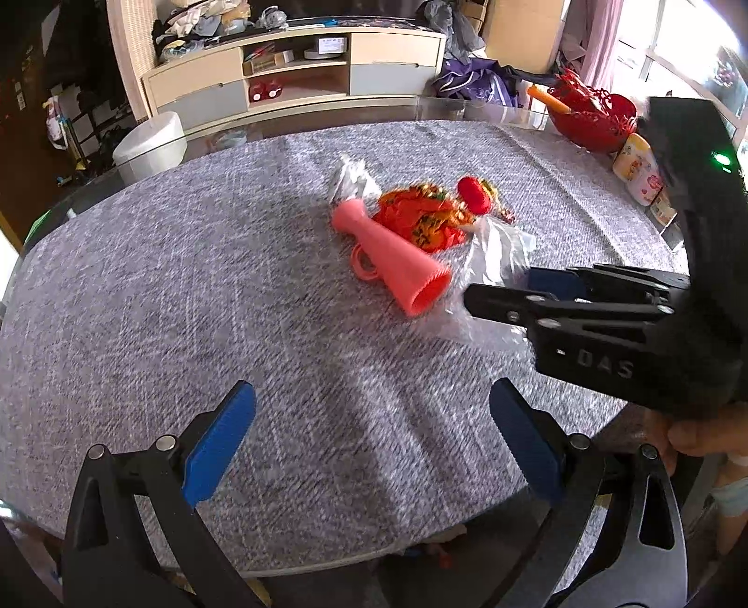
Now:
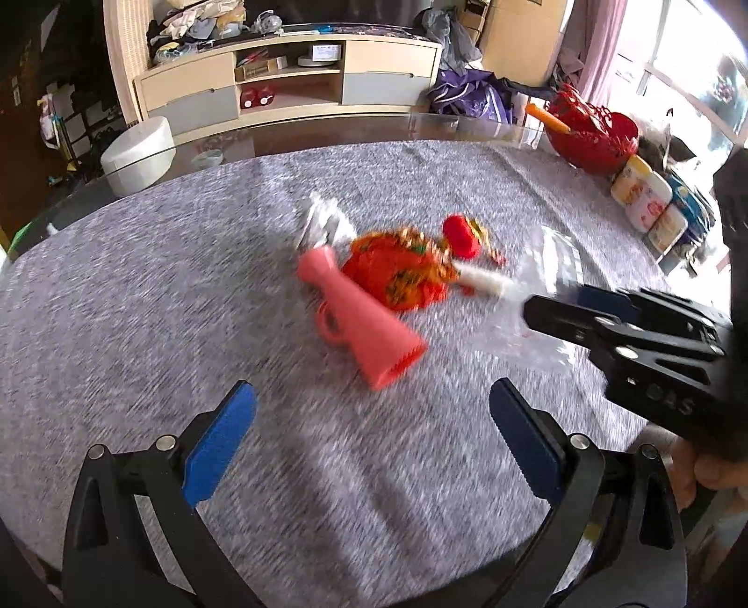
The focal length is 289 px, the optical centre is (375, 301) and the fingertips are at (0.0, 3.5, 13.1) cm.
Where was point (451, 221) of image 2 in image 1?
[464, 181]
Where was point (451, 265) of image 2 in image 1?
[467, 212]
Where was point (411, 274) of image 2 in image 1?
[433, 218]
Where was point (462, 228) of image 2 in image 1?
[474, 186]
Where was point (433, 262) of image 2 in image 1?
[452, 208]
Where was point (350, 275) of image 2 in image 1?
[380, 222]
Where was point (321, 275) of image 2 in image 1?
[355, 221]
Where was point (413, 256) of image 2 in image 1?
[434, 203]
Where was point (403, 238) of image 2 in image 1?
[425, 191]
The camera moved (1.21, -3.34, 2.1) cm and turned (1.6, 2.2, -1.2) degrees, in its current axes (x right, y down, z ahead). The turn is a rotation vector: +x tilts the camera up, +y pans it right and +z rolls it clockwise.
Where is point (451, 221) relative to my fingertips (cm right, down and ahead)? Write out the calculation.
In image 1: (464, 181)
Lens distortion: too large to triangulate
Depth by eye ≈ 20.2 cm
Right of the camera ≈ 5.6 cm
Down from the camera ≈ -5.9 cm
Offset = (right, down, depth) - fingertips = (5.6, -5.9, 20.2) - (0.0, 3.5, 13.1) = (5.6, -9.4, 7.1) cm
Is that point where the fingertips would close? no
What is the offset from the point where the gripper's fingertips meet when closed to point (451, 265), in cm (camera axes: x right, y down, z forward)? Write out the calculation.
In image 1: (467, 212)
Lens distortion: too large to triangulate
Depth by eye ≈ 17.0 cm
Right of the camera ≈ 4.6 cm
Down from the camera ≈ -2.2 cm
Offset = (right, down, depth) - fingertips = (4.6, -2.2, 17.0) - (0.0, 3.5, 13.1) = (4.6, -5.7, 3.9) cm
Is that point where the fingertips would close? no
